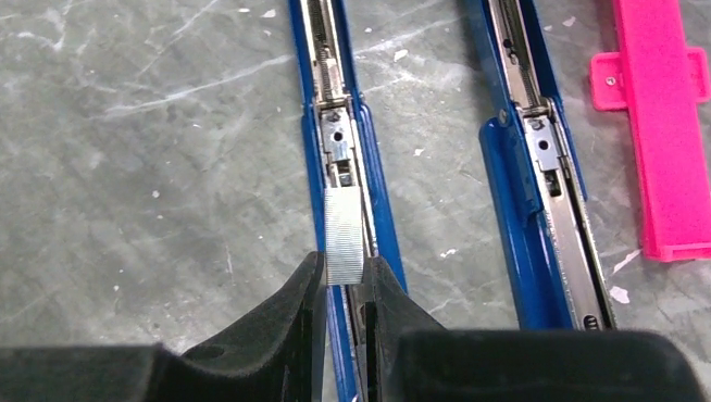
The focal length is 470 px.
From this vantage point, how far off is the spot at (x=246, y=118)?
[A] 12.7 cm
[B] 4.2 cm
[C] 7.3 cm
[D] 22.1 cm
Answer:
D
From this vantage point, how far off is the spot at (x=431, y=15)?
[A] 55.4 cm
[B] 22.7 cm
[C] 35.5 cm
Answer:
B
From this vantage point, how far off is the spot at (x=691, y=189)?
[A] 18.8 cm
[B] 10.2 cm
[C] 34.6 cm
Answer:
A
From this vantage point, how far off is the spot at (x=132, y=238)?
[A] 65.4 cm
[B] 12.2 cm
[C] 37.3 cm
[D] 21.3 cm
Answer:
D
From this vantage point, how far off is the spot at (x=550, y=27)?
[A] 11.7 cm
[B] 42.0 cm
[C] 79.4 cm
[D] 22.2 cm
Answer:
D
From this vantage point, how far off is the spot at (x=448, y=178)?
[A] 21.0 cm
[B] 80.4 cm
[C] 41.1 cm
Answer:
A
